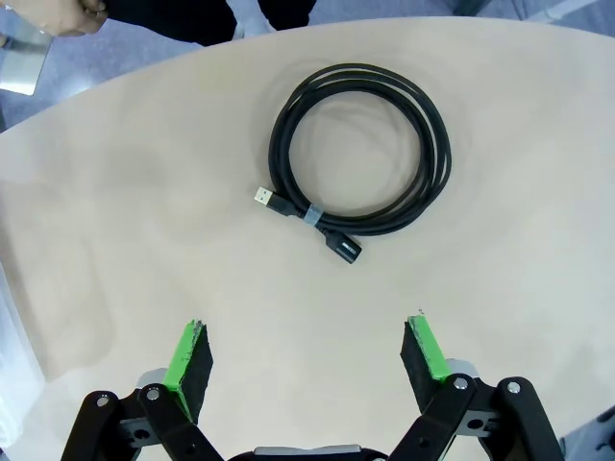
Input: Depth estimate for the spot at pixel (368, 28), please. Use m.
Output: I'd estimate 0.275 meters.
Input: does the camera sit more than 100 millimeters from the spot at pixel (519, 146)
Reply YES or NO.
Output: YES
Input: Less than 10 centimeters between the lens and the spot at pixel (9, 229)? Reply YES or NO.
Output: NO
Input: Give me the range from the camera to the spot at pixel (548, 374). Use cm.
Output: Looks like 35.9 centimeters.
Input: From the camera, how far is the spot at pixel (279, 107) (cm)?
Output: It's roughly 28.7 centimeters from the lens.
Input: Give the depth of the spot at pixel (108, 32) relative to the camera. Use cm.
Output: 102.9 centimeters or so.
